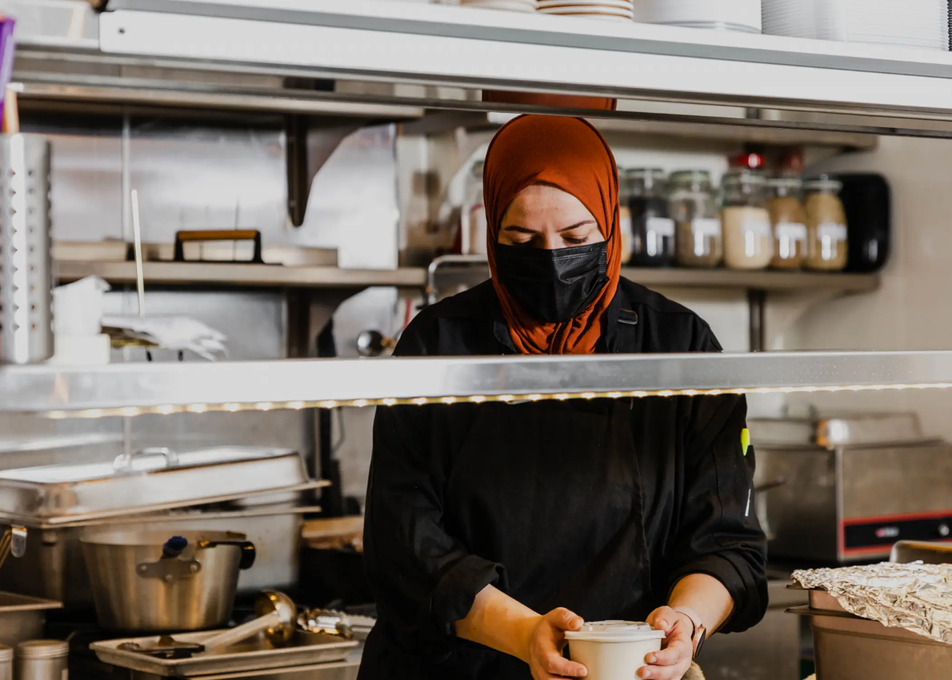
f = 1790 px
Give an estimate of the distance between the stainless steel pot at pixel column 165, row 578 and the point at column 265, row 436.
Options: 2.0 m | 1.0 m | 0.3 m | 0.5 m
Answer: 1.0 m
How far from the camera would you say the plastic cup lid at pixel column 615, row 631 is?
Options: 1.3 m | 1.9 m | 0.8 m
Answer: 1.9 m
How far does the point at column 124, row 153 lie from the point of view of this shot?
Options: 3.7 m | 2.6 m
Answer: 3.7 m
How far are the point at column 206, row 377 and the metal rod at pixel column 138, row 252 from each other?
Options: 0.2 m | 0.4 m
Answer: 0.4 m
Let me know how far beyond the metal rod at pixel column 138, row 252 the point at column 265, row 436 sits along the viewing direction.
Options: 3.9 m | 1.8 m | 8.6 m | 0.8 m
Answer: 1.8 m
